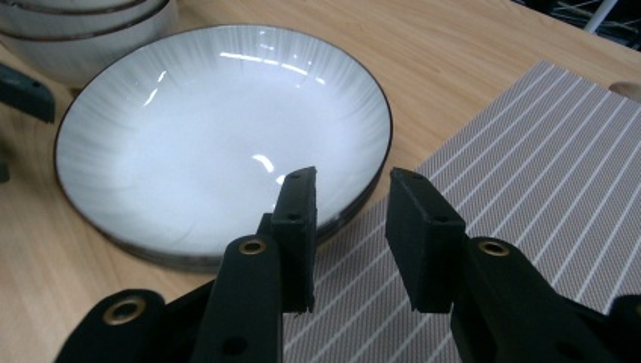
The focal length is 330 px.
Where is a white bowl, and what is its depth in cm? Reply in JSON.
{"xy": [235, 105], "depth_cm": 24.0}
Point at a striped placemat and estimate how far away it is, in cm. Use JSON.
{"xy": [535, 171], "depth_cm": 22.9}
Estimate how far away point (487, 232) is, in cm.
19.7
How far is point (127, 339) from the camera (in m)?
0.050
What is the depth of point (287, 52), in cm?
24.2
